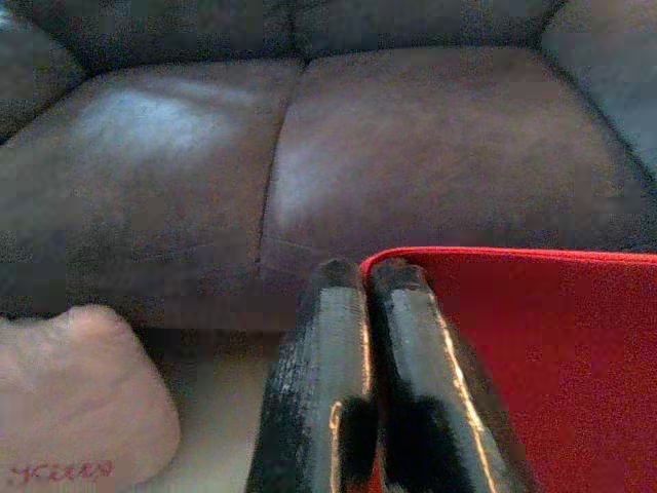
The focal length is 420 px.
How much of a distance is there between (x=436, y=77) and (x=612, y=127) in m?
0.256

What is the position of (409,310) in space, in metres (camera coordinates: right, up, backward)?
(0.012, -0.010, -0.067)

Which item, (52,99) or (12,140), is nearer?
(12,140)

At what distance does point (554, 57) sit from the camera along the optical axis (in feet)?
2.196

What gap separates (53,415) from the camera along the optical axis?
545 millimetres

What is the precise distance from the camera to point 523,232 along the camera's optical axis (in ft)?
1.451

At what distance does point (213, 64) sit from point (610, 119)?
0.674 metres

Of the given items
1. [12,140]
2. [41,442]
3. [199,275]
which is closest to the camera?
[199,275]

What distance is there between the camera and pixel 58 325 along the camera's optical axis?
1.754 ft

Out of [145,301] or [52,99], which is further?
[52,99]

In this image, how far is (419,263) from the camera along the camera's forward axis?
0.099 m

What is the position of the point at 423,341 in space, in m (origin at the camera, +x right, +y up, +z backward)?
(0.014, -0.014, -0.062)

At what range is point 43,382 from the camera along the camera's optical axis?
53.5 centimetres

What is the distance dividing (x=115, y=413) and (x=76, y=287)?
19.4 centimetres

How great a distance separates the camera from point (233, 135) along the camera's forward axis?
0.608 meters

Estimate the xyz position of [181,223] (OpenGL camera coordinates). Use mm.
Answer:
(-183, 28, -505)

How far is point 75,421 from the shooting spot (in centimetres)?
55.3

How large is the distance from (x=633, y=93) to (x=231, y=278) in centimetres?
54.5

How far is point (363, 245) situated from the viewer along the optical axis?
0.466 metres

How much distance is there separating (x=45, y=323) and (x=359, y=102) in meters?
0.534

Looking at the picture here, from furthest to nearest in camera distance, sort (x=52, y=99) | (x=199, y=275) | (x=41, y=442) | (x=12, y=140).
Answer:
1. (x=52, y=99)
2. (x=12, y=140)
3. (x=41, y=442)
4. (x=199, y=275)

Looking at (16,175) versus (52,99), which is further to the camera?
(52,99)

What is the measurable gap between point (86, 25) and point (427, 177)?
75.6 cm
